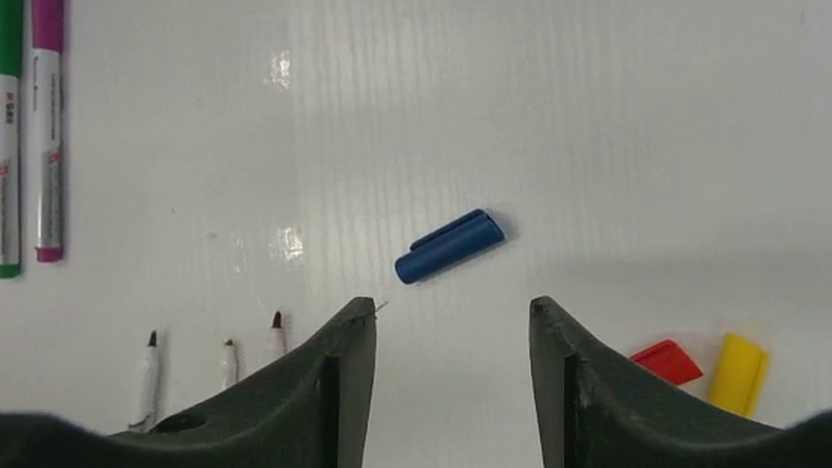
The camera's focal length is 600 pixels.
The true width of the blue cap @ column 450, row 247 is 15 millimetres.
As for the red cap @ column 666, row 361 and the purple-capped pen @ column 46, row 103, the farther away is the purple-capped pen.
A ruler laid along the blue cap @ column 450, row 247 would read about 42 millimetres.
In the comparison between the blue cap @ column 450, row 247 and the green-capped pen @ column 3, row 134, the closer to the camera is the blue cap.
